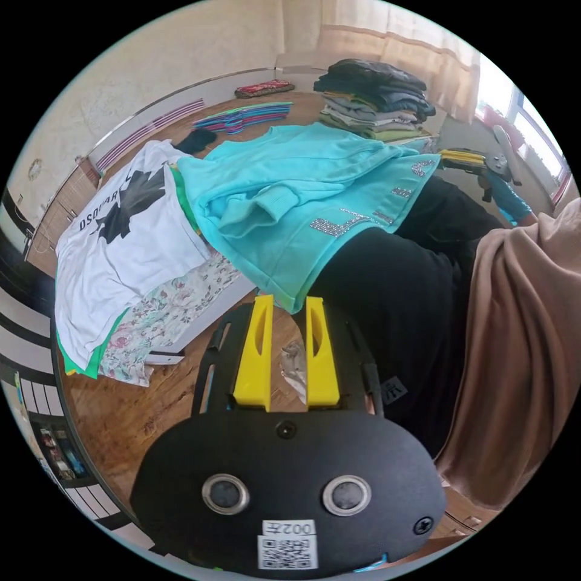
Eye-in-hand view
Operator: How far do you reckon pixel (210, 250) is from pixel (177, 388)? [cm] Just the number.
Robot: 82.0
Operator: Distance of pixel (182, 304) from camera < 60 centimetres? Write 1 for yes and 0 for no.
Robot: 1
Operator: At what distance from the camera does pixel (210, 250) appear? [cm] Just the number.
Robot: 38.6
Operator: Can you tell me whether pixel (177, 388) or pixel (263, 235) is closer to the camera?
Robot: pixel (263, 235)
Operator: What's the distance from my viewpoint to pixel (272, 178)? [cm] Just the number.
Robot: 27.3
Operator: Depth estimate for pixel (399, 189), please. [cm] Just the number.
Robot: 27.4
